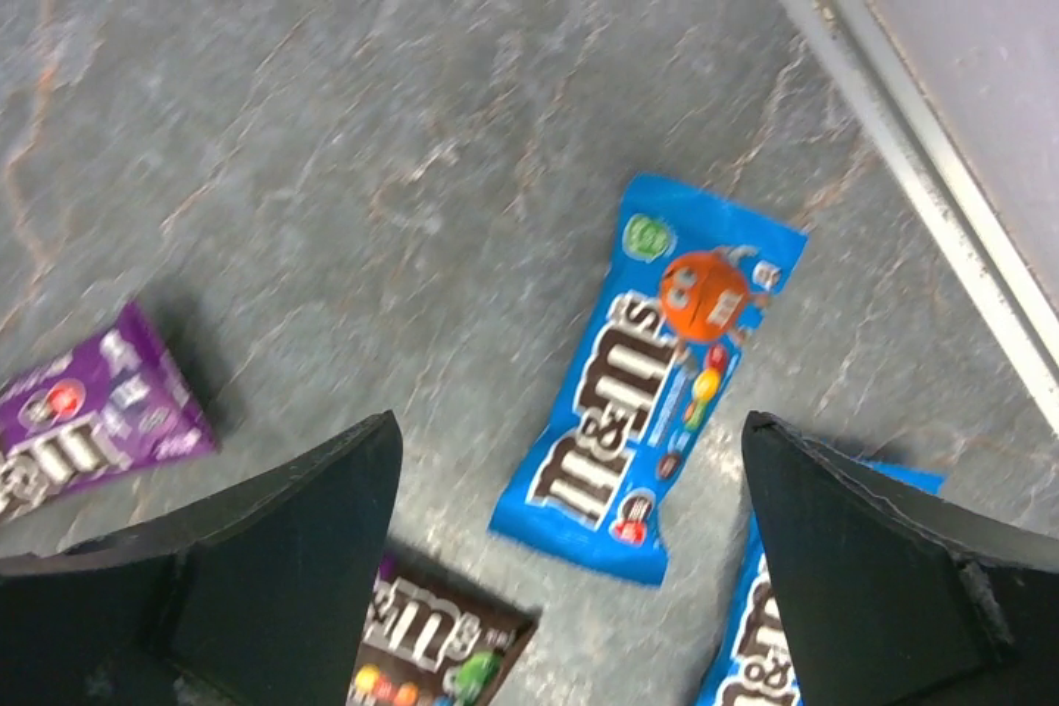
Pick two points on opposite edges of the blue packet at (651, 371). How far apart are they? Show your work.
Actual size ≈ 13.8 cm
Edges: (573, 563), (722, 199)
Apparent size = √((722 − 573)² + (563 − 199)²) = 393 px
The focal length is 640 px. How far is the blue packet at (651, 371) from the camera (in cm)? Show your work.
Distance = focal length × actual size ÷ apparent size = 640 × 13.8 ÷ 393 = 22.5 cm
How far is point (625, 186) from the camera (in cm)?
22.7
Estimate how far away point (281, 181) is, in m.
0.231
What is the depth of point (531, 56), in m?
0.223
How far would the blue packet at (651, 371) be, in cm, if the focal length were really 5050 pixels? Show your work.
Distance = focal length × actual size ÷ apparent size = 5050 × 13.8 ÷ 393 = 177.3 cm
